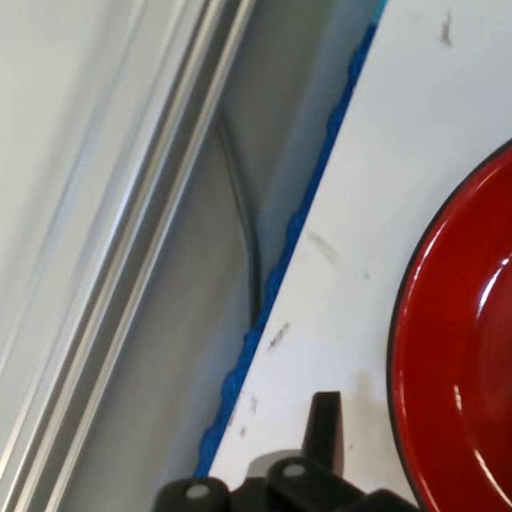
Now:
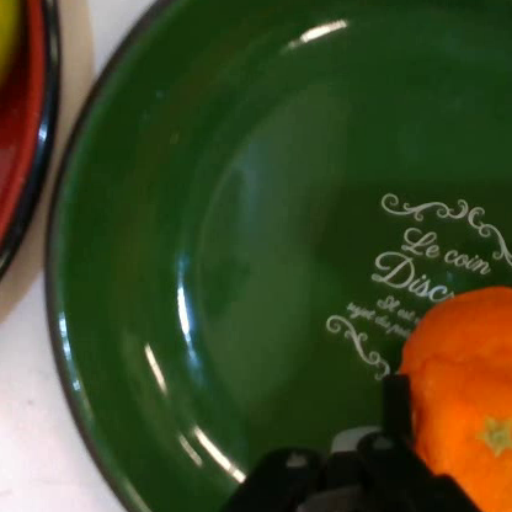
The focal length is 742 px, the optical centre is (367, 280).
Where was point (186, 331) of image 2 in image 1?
out of view
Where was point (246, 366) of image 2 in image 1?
out of view
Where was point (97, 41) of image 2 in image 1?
out of view
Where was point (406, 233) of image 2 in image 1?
out of view
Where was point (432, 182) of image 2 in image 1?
out of view
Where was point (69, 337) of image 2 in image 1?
out of view
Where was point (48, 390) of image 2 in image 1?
out of view
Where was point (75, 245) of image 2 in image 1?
out of view
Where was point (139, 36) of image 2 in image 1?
out of view
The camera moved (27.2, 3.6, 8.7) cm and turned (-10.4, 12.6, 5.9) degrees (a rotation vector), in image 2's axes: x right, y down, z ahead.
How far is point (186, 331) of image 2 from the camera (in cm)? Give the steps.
Same point in image 1: out of view, so can't triangulate
Estimated depth ≈ 25.6 cm
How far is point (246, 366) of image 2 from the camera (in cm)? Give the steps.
Same point in image 1: out of view, so can't triangulate
Estimated depth ≈ 25.6 cm
